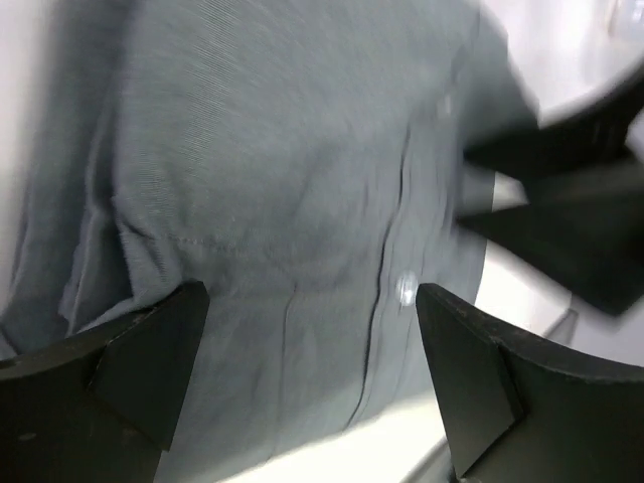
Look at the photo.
So is the small pale button located at (408, 282) left of the fingers, or right of them?

From what I can see, right.

So is the grey cloth located at (269, 150) left of the fingers, or right of them?

From what I can see, left.

